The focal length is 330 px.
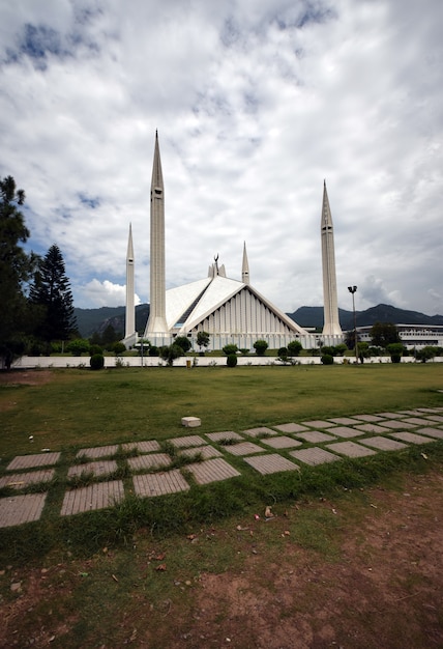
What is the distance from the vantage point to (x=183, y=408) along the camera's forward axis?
5.49 m

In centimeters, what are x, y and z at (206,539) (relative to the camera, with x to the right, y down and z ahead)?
(-9, 127, 193)

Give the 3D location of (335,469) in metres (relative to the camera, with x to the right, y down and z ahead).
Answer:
(0.99, 1.24, 2.81)

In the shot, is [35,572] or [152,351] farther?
[152,351]

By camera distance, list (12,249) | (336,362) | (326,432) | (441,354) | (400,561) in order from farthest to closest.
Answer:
(441,354)
(336,362)
(12,249)
(326,432)
(400,561)

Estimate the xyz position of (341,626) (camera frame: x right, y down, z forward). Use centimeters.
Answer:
(50, 127, 138)

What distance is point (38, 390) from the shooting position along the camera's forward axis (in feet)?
27.7

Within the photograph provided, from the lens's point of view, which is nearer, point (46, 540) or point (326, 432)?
point (46, 540)

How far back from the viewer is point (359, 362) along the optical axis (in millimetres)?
22750

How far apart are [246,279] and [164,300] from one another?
2560cm

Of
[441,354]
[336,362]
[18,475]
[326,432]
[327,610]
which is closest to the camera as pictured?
[327,610]

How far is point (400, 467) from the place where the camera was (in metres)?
2.99

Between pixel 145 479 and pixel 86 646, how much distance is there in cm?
130

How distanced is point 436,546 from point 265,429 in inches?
87.0

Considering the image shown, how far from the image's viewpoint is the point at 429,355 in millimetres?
22703

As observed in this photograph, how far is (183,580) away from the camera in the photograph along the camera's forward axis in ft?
5.29

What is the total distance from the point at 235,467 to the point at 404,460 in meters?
1.63

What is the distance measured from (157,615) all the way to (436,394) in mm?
7532

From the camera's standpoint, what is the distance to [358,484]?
2.65 m

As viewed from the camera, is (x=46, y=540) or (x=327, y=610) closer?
(x=327, y=610)

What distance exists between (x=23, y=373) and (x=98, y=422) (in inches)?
433

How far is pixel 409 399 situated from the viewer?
6.43m

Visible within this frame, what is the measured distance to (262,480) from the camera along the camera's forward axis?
2.57m
